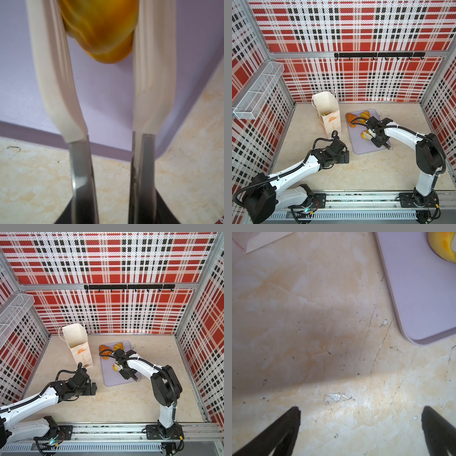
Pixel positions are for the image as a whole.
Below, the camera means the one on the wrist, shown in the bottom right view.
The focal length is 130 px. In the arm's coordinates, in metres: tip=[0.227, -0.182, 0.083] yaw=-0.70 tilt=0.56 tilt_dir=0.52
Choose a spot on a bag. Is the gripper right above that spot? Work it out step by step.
Bag: pixel (260, 239)
Where the gripper would land: (347, 386)
Offset right in the image: about -0.100 m
Offset up in the image: about 0.161 m
Image right, in the arm's axes = (cos(yaw), sin(yaw)) = (cos(-0.70), sin(-0.70)) = (0.765, -0.644)
Image up, in the arm's axes = (-sin(yaw), cos(yaw)) = (0.644, 0.765)
Move = offset right * image right + offset up * image up = -0.100 * (0.765, -0.644) + 0.161 * (0.644, 0.765) = (0.027, 0.188) m
Target = tip + move = (0.227, -0.182) + (0.027, 0.188) = (0.254, 0.006) m
Distance to move = sqrt(0.027^2 + 0.188^2) = 0.190 m
Lined up (within 0.02 m)? 0.190 >= 0.02, so no
